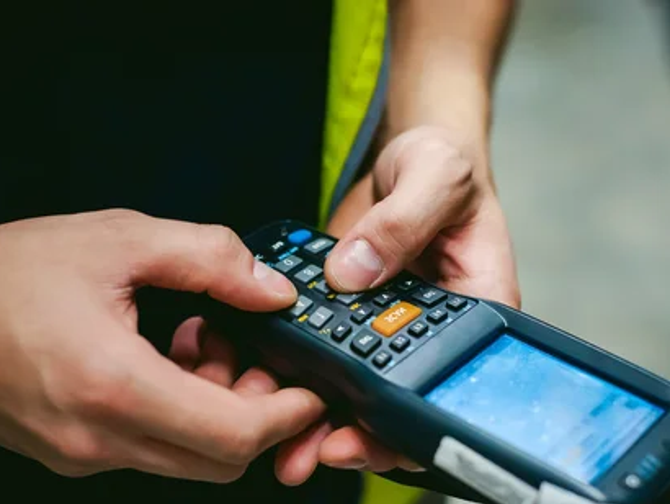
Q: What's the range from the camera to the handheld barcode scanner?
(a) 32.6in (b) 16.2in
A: b
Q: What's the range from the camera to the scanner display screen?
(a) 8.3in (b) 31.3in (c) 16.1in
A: c
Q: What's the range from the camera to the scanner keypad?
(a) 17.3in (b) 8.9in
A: a
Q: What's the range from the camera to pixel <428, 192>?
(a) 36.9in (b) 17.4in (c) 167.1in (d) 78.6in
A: b
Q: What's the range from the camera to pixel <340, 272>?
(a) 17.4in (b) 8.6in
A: a
